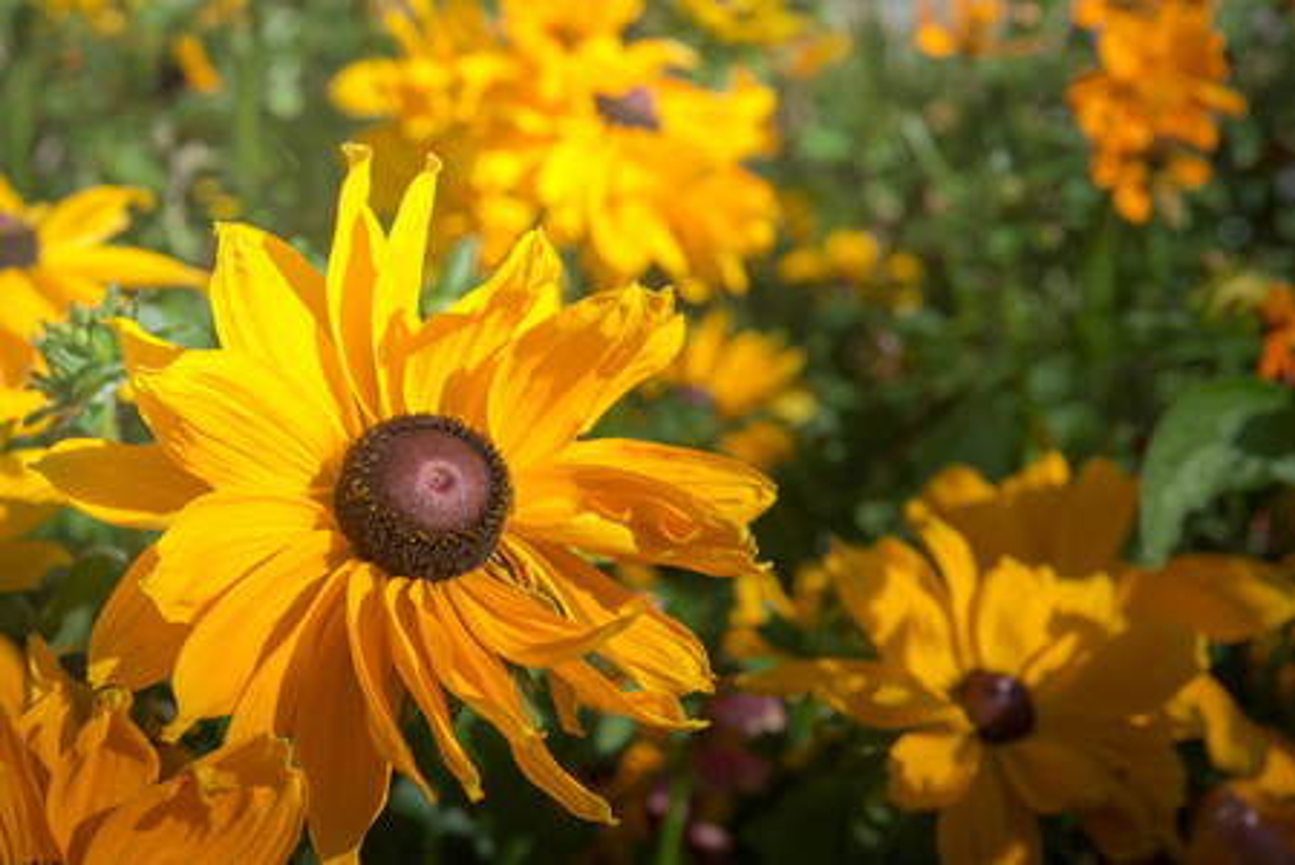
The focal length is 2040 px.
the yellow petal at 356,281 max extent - 36 mm.
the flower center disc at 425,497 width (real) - 22 mm.
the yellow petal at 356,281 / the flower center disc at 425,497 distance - 30 mm.
